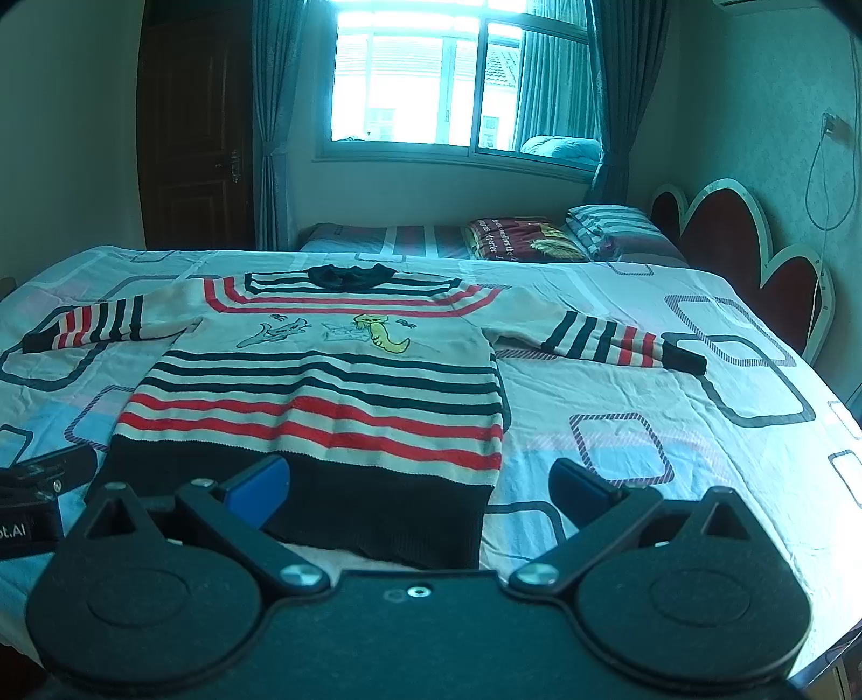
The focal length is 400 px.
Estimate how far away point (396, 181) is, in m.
2.03
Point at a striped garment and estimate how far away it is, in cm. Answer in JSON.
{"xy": [366, 375], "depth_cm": 46.6}
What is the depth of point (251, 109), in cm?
170.7
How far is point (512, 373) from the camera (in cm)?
50.0
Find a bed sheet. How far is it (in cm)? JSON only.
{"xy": [758, 426], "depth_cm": 41.2}
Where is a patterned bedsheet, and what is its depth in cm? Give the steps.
Location: (426, 242)
Endpoints: (310, 235), (465, 242)
Size in pixels = √((465 - 310)² + (242 - 235)²) = 155 px
Physical size ≈ 78.1 cm
Distance = focal length · physical size / size in pixels = 400 · 78.1 / 155 = 201.5 cm
